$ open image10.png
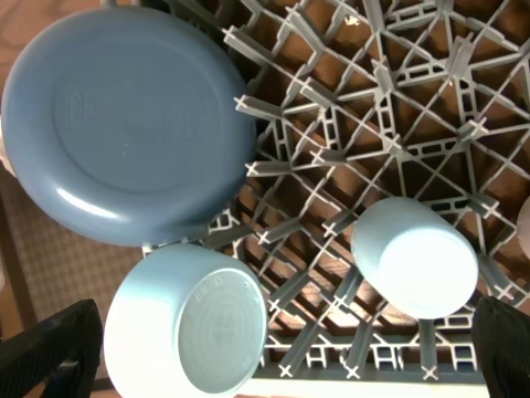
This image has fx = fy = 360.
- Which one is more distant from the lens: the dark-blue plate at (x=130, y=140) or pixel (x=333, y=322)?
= pixel (x=333, y=322)
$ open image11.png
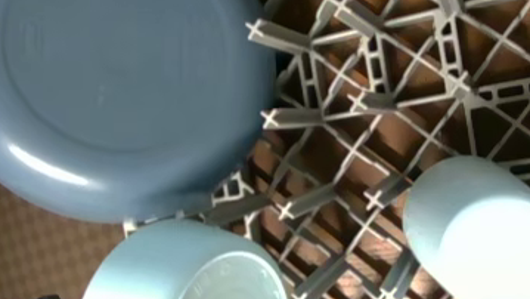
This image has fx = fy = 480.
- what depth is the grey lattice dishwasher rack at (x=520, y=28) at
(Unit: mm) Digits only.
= 288
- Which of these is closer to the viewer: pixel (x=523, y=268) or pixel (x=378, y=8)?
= pixel (x=523, y=268)
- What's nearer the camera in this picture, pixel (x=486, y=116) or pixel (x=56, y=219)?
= pixel (x=486, y=116)
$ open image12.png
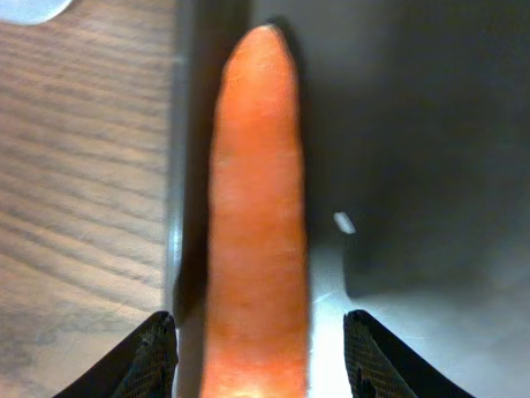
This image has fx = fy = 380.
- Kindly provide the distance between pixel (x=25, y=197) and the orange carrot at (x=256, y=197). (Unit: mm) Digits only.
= 81
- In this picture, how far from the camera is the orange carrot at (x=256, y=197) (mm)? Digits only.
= 86
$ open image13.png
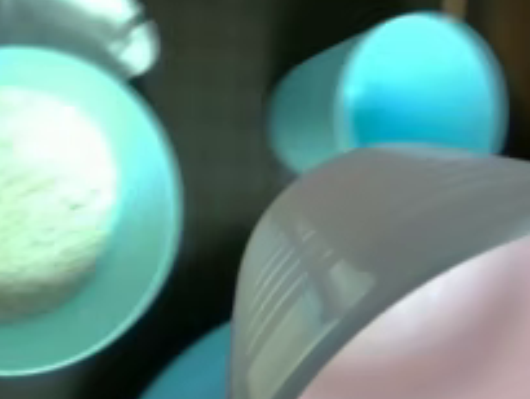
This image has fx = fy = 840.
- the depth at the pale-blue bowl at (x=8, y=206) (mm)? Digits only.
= 336
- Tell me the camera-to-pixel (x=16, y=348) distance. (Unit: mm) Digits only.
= 321
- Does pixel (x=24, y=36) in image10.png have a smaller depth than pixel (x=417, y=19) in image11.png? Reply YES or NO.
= NO.
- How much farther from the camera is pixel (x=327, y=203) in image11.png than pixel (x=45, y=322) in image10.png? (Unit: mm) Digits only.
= 280
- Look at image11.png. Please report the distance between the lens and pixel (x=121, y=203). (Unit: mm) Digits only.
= 289
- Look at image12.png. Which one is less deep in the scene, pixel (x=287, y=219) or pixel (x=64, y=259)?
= pixel (x=287, y=219)
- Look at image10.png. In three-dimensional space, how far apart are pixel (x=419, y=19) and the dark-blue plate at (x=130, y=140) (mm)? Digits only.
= 252
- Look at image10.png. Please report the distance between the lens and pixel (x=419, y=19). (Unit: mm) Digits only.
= 287
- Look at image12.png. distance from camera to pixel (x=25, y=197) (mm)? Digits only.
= 118
